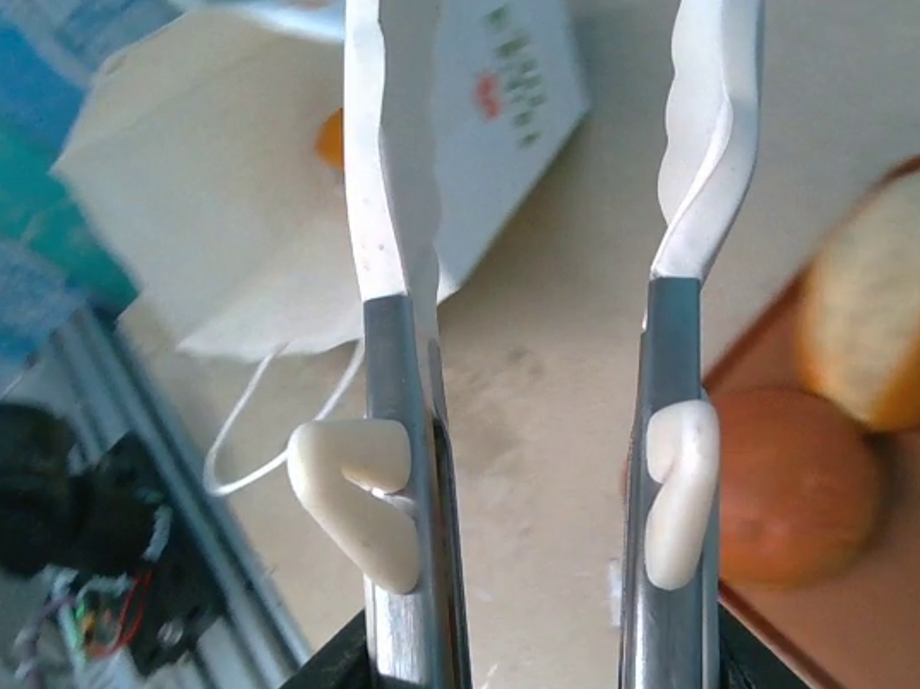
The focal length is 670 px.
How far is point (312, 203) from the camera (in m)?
0.493
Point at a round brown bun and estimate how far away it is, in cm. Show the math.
Location: (802, 482)
Edges: (797, 390), (803, 584)
Size in the image = sqrt((803 - 797)^2 + (584 - 390)^2) = 194 px
Physical size ≈ 8.6 cm
Distance = focal length * physical size / size in the image = 670 * 8.6 / 194 = 29.7 cm
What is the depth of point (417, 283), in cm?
9.6
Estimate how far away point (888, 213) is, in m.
0.304
